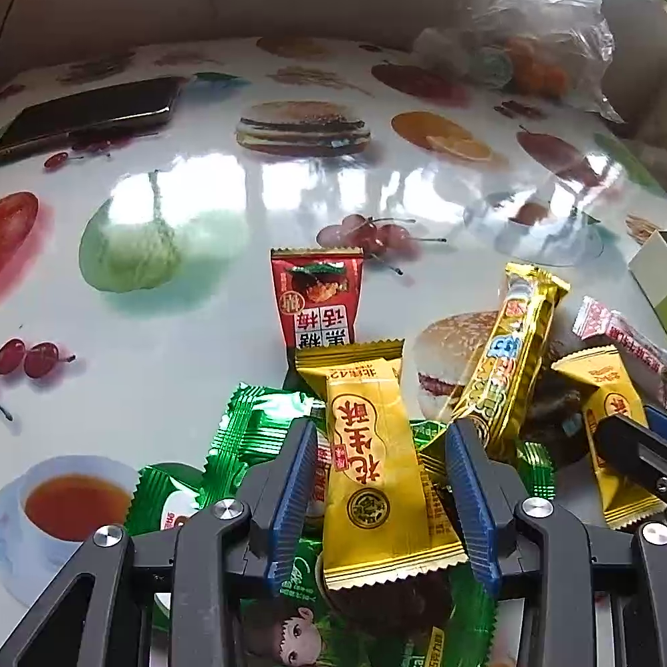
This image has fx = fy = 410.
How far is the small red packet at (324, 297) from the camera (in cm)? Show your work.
Physical size ≈ 3.3 cm
Edge pixels: (276, 299), (359, 297)
Size in pixels = √((359 - 276)² + (299 - 297)²) = 83 px
Depth = focal length · physical size / size in pixels = 410 · 3.3 / 83 = 16.3 cm
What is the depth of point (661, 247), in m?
0.213
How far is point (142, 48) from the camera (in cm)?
31.6
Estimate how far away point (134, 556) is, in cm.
6.4
